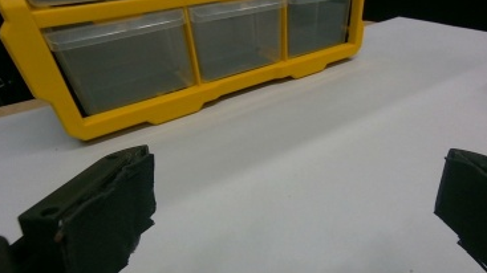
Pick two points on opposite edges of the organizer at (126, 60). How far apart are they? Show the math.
Physical size: about 34.2 cm
Edges: (15, 63), (329, 63)
Size in the image = 329 - 15 = 314 px
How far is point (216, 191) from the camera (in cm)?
22.3
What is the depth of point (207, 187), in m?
0.227
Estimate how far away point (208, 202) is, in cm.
21.4
